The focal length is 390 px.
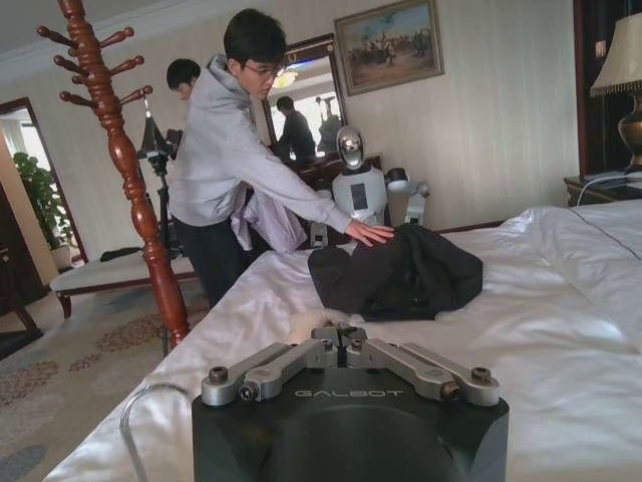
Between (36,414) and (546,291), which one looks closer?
(546,291)

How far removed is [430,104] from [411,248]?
2.48m

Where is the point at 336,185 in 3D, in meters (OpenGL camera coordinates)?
(0.110, 0.318, -2.142)

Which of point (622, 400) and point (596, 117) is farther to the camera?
point (596, 117)

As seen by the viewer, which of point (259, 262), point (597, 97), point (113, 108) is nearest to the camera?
point (113, 108)

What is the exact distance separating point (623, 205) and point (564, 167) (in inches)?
88.27

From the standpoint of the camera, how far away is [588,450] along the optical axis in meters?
0.51

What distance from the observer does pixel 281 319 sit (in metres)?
1.11

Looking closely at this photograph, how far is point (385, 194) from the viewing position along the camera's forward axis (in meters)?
2.11

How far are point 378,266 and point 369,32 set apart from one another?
106.88 inches

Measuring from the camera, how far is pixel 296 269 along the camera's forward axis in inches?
60.28

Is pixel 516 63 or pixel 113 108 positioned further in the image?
pixel 516 63

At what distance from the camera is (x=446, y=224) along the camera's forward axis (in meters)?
3.55

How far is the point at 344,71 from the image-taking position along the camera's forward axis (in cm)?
330.8

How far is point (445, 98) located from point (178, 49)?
7.841 feet

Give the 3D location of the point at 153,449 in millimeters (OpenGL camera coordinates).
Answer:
(-291, -368, -697)

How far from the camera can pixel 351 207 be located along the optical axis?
212.4 centimetres

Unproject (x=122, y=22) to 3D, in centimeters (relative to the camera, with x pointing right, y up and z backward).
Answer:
(-174.2, 199.1, -350.2)

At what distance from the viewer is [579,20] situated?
2847mm

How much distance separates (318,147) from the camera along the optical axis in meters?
3.50

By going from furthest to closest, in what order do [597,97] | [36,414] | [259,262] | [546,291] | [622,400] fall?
1. [597,97]
2. [36,414]
3. [259,262]
4. [546,291]
5. [622,400]

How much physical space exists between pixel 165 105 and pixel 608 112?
145.82 inches

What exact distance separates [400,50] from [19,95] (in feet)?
12.14
